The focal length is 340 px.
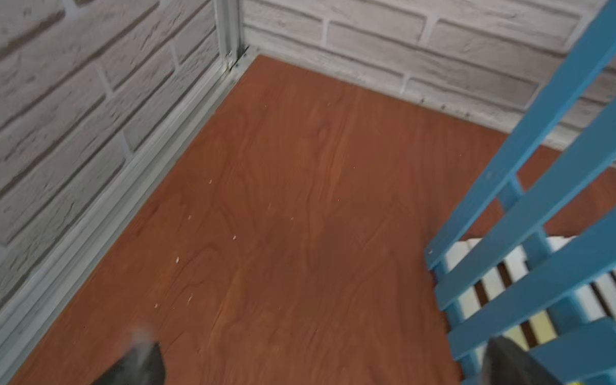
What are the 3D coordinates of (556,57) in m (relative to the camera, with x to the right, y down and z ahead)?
(0.336, -0.171, 0.431)

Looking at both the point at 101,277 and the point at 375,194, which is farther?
the point at 375,194

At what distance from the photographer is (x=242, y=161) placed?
1.407 ft

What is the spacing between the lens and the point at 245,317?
332 millimetres

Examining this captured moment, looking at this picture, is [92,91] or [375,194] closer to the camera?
[92,91]

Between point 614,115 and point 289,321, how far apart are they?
281mm

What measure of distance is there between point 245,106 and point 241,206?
0.155 m

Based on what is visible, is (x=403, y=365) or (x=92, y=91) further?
(x=92, y=91)

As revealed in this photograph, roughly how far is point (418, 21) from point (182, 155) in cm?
36.0

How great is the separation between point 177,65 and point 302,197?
25.3 cm

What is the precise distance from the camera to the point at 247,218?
1.270 ft

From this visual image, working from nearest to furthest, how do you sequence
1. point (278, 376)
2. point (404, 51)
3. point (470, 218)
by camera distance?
point (470, 218), point (278, 376), point (404, 51)

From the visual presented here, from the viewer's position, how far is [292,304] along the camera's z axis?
1.119ft

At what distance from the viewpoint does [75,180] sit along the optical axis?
0.377 metres

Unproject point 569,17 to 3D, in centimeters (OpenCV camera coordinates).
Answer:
(32.7, -20.4, 39.4)

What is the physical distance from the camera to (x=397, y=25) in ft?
1.557

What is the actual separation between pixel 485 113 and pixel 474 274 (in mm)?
338

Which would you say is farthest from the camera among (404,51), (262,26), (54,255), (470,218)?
(262,26)

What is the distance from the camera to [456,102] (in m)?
0.529

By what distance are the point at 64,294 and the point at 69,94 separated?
17.1cm

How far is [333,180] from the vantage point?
0.425 metres

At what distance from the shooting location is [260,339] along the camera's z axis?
0.322 m

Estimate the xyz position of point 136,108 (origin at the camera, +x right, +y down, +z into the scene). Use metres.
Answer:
(-0.208, -0.098, 0.425)
